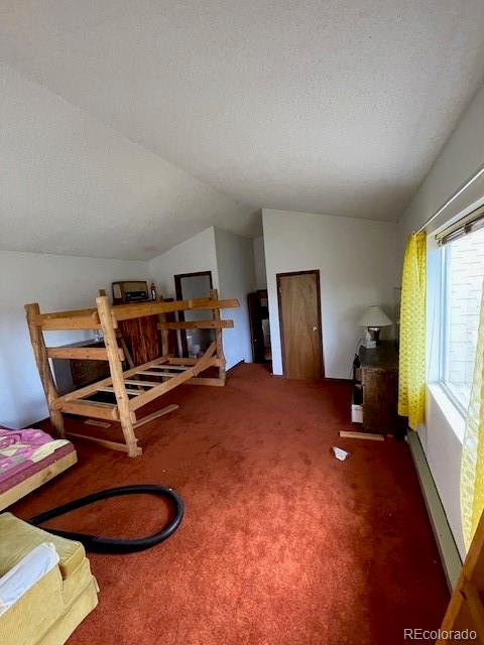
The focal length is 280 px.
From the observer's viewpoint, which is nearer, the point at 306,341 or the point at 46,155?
the point at 46,155

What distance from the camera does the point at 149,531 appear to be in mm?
1938

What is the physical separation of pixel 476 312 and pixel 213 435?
104 inches

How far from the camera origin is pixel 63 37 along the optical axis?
4.04 ft

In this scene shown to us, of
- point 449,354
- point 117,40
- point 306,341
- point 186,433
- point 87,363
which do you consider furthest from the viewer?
point 306,341

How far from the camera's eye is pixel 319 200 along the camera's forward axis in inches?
130

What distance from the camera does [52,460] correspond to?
7.98 ft

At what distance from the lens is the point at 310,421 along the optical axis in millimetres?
3322

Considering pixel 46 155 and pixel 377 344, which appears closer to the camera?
pixel 46 155

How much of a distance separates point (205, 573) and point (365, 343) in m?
2.96

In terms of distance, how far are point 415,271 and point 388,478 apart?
5.58 ft

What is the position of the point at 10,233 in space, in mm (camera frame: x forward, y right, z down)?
(3109, -2568, -990)

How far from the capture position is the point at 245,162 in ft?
7.90

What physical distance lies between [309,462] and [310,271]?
9.40ft

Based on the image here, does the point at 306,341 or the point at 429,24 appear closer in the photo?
the point at 429,24

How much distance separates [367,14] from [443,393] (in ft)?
7.41

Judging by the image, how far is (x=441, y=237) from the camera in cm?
196

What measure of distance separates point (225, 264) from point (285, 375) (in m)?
2.38

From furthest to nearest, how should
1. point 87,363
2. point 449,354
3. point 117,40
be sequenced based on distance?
point 87,363
point 449,354
point 117,40

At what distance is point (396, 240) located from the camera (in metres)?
3.93

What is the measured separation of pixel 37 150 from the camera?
2.21m

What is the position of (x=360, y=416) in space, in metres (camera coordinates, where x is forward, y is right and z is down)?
(3.12, 1.32, 1.05)

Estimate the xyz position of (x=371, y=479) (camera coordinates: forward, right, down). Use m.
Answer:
(2.29, 1.06, 1.28)
